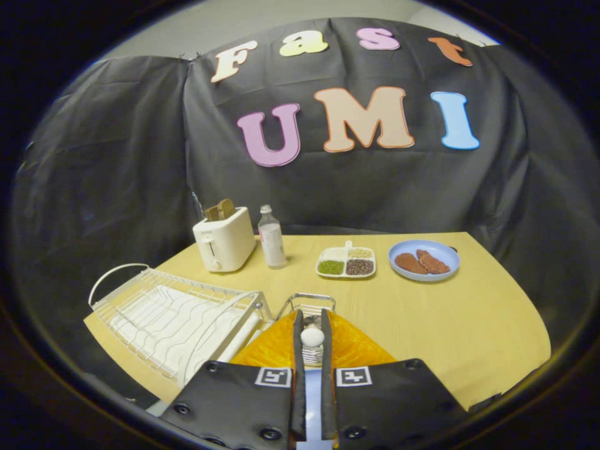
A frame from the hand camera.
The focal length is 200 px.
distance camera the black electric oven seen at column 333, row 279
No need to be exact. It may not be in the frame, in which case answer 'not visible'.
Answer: not visible
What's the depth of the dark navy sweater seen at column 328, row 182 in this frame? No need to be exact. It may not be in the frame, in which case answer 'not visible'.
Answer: not visible
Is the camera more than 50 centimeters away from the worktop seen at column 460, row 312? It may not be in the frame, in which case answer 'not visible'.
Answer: Nope.
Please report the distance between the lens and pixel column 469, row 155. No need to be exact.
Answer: 52 centimeters.
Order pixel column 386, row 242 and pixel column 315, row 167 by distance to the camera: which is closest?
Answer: Pixel column 386, row 242.
